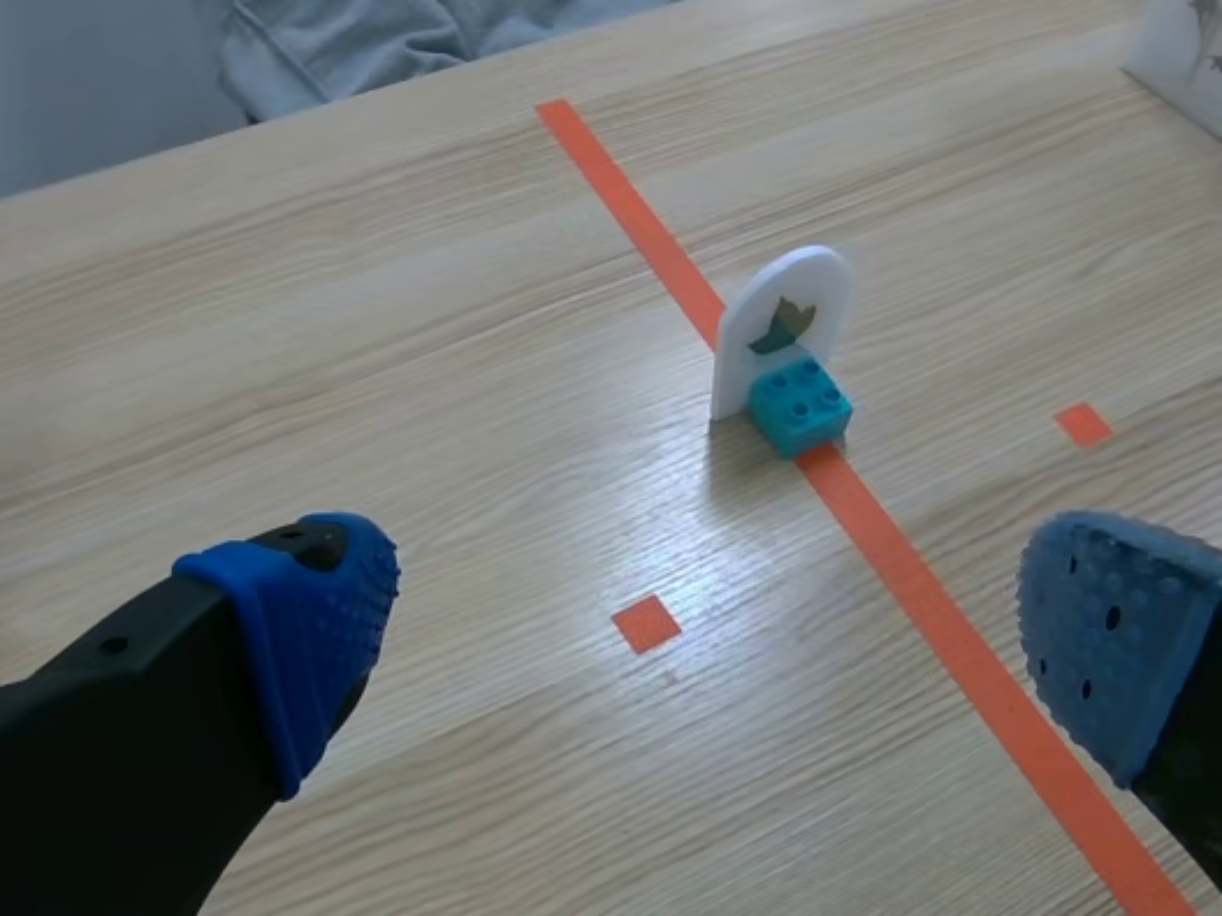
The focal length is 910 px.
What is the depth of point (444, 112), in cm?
53.1
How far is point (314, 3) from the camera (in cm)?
70.1
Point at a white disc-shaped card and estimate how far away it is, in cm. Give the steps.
Location: (791, 311)
Endpoints: (715, 359), (849, 286)
Span in the image = sqrt((849 - 715)^2 + (359 - 286)^2) = 153 px
True span: about 6.3 cm
Distance from the camera = focal length * true span / span in the image = 910 * 6.3 / 153 = 37.5 cm
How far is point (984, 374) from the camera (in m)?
0.419
